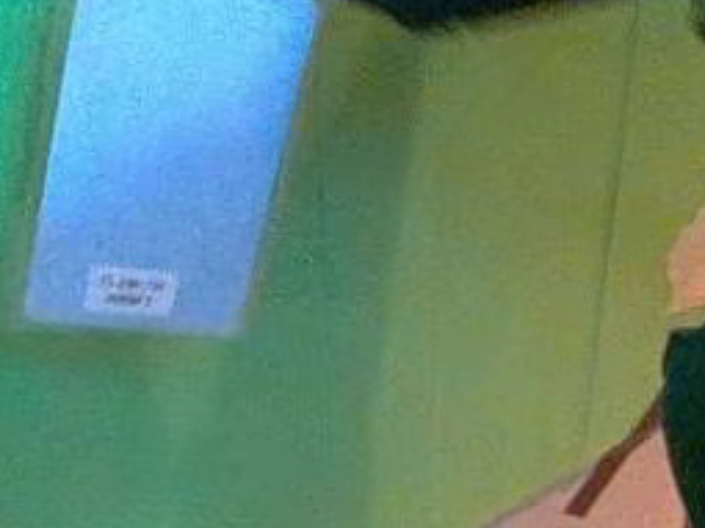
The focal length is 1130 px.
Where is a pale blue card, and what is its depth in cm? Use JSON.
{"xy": [186, 67], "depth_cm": 23.9}
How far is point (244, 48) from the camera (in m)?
0.240
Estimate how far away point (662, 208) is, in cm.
40.5
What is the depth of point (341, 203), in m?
0.314
